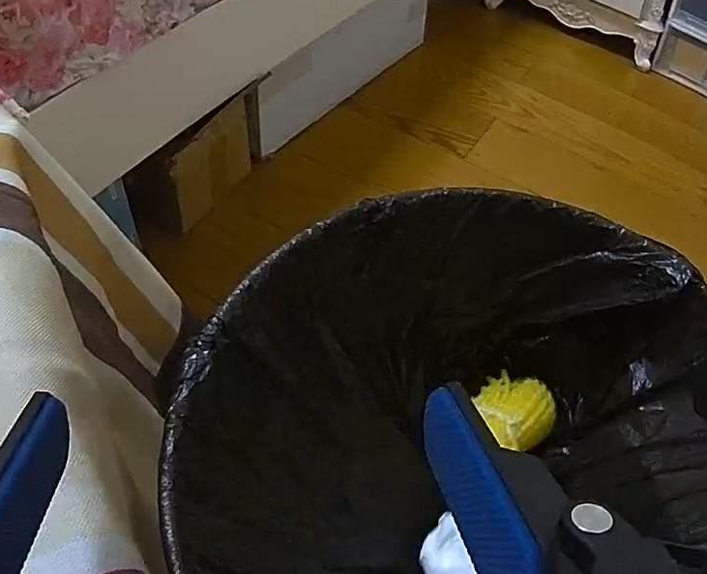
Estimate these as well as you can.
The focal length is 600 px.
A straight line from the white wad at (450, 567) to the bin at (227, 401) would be 0.133m long.
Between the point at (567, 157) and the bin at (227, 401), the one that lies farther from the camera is the point at (567, 157).
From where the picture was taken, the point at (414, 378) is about 0.338m away.
